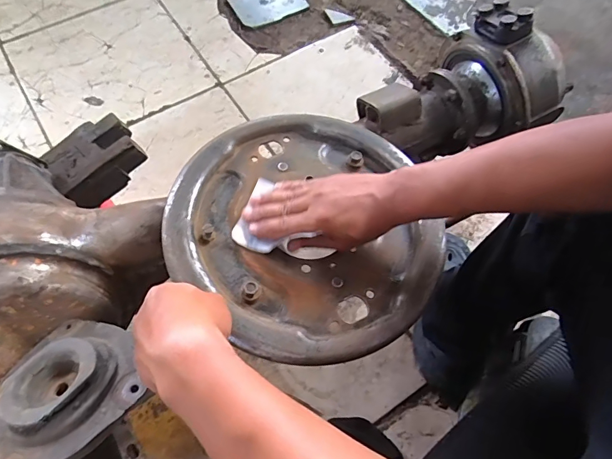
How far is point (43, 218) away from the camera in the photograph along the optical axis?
1.395 feet

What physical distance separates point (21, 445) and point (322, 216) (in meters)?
0.308

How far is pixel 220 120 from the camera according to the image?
37.58 inches

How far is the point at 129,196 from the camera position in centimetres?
87.7

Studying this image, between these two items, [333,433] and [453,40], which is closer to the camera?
[333,433]

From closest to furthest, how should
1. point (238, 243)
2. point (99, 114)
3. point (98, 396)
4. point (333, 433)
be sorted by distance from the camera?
point (333, 433), point (98, 396), point (238, 243), point (99, 114)

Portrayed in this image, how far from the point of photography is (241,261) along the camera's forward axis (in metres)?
0.437

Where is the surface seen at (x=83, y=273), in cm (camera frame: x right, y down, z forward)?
(-23.1, 4.6, 43.5)

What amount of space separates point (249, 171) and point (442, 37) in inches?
32.85

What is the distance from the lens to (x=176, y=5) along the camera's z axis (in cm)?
109.1

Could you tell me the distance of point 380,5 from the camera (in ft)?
3.701

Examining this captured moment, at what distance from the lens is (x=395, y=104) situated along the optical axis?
0.542m

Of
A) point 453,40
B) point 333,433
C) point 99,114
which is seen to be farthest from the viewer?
point 99,114

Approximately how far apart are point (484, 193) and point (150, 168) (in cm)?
71.3

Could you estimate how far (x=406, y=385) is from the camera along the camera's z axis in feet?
2.396

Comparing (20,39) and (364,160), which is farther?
(20,39)

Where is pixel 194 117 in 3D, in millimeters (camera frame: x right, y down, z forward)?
(-250, -251, 940)

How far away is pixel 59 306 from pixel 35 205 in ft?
0.357

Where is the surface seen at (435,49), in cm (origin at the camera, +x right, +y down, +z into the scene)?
(32.9, -45.6, 106.3)

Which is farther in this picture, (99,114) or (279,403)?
(99,114)

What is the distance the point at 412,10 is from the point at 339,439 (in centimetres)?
115.3

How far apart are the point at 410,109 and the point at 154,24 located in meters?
0.810

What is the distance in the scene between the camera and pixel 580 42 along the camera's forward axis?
106.4cm
